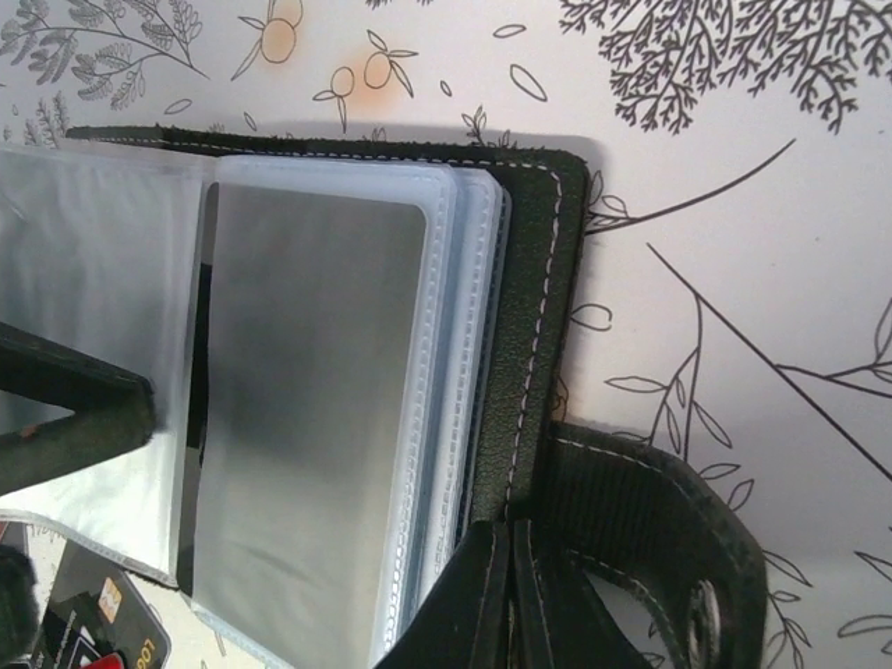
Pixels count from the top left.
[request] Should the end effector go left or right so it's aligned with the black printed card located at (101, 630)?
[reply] Left.
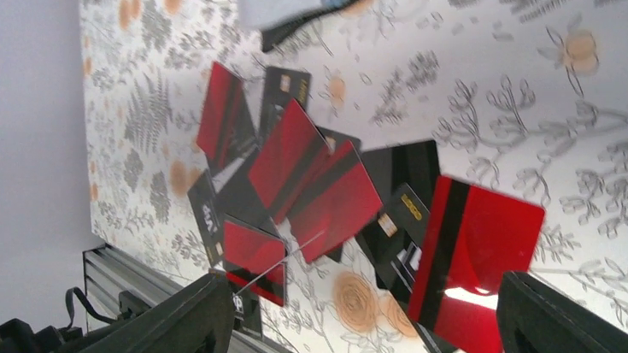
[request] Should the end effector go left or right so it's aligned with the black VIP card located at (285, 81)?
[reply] Left.
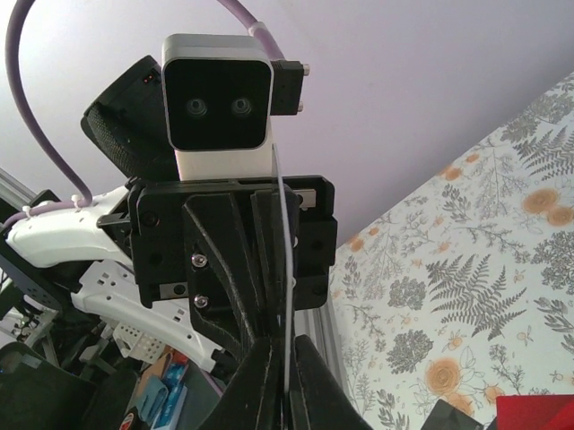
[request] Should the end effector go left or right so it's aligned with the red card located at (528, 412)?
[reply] Right.
